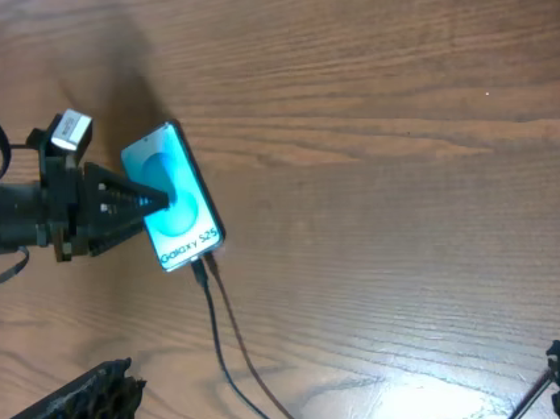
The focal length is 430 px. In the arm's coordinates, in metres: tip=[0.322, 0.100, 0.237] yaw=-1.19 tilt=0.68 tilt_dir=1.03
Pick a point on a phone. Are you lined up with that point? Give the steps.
Phone: at (186, 231)
Where the gripper would land if lowered straight down: (475, 302)
Offset right in the picture ≈ -0.273 m
Offset up in the picture ≈ 0.061 m
Picture right, in the arm's axes = (cos(yaw), sin(yaw)) = (cos(-1.19), sin(-1.19)) = (0.372, -0.928)
Picture up, in the arm's axes = (-sin(yaw), cos(yaw)) = (0.928, 0.372)
Move = offset right × picture right + offset up × picture up = -0.273 × (0.372, -0.928) + 0.061 × (0.928, 0.372) = (-0.045, 0.276) m
New position = tip + move = (0.322, 0.100) + (-0.045, 0.276) = (0.277, 0.376) m
Distance to move = √((-0.045)² + 0.276²) = 0.280 m
Lined up (within 0.02 m)? 0.280 ≥ 0.02, so no
